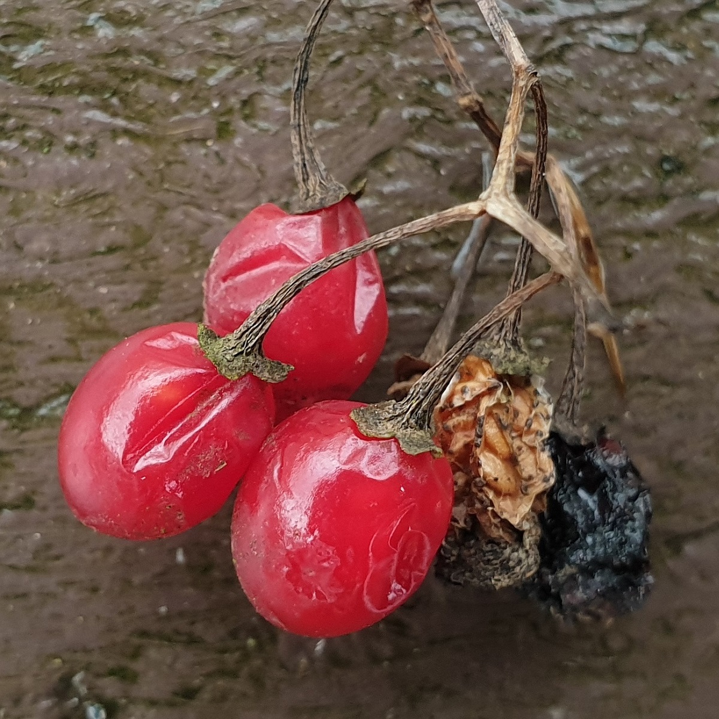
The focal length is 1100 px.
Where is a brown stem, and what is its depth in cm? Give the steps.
Pixel: (260, 320)
Endpoints: (213, 362), (478, 200)
Apparent span = √((478 - 213)² + (362 - 200)²) = 311 px
Actual span ≈ 1.3 cm
Distance from the camera = focal length × actual span / apparent span = 1100 × 1.3 / 311 = 4.6 cm
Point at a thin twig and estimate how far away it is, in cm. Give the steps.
Pixel: (461, 277)
Endpoints: (432, 363), (488, 154)
Apparent span = √((488 - 432)² + (363 - 154)²) = 216 px
Actual span ≈ 1.1 cm
Distance from the camera = focal length × actual span / apparent span = 1100 × 1.1 / 216 = 5.6 cm
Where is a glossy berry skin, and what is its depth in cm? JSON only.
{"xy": [335, 523], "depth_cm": 4.5}
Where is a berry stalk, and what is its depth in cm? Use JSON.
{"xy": [436, 381], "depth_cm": 4.6}
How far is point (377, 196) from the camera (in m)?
0.058
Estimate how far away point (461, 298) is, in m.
0.056
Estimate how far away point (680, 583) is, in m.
0.057
